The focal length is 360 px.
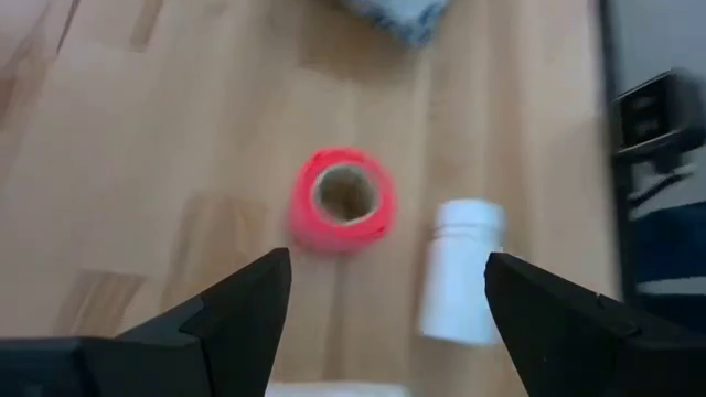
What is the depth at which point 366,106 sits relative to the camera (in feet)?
0.786

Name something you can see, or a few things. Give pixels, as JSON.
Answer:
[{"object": "pink roll", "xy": [343, 201]}]

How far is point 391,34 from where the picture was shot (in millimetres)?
260

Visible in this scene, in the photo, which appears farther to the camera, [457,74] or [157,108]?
[457,74]

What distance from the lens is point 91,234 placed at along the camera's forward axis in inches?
7.21

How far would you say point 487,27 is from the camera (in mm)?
284

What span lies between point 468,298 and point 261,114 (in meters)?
0.160

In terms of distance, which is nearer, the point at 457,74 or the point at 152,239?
the point at 152,239

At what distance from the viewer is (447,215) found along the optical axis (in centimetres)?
20.2

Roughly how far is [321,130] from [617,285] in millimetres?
230

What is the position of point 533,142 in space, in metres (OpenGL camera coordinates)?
(0.132, 0.044, -0.264)

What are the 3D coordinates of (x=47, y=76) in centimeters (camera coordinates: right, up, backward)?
(-17.3, 7.1, -19.9)

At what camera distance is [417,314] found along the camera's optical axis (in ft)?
0.691

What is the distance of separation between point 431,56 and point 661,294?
23.8 centimetres

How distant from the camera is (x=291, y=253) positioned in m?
0.203

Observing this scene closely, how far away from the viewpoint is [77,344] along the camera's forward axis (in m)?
0.035

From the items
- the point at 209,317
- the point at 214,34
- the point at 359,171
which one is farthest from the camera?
the point at 214,34

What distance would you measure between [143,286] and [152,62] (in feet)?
0.435
